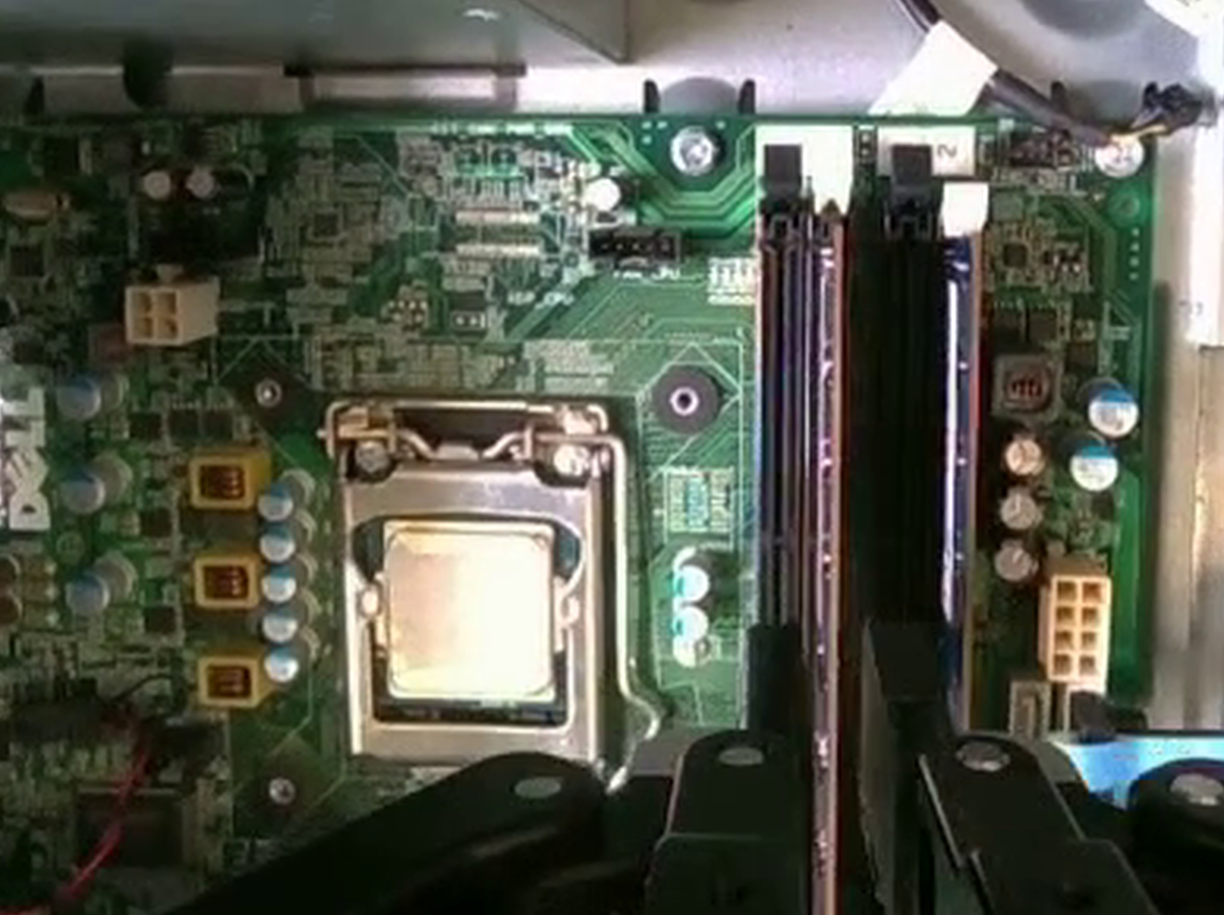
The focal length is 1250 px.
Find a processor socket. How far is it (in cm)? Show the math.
Pixel: (479, 504)
Edge pixels: (346, 587), (616, 571)
Size in the image = sqrt((616 - 346)^2 + (587 - 571)^2) = 270 px
Real size ≈ 4.8 cm
Depth = focal length * real size / size in the image = 1250 * 4.8 / 270 = 22.2 cm
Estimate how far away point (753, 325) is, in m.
0.216
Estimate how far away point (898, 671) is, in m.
0.144
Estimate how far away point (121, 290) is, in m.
0.222
